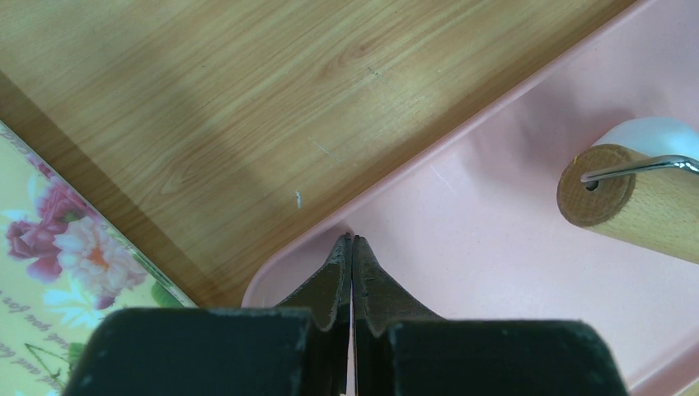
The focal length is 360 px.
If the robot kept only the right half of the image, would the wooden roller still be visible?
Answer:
yes
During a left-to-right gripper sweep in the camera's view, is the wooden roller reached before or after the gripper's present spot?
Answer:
after
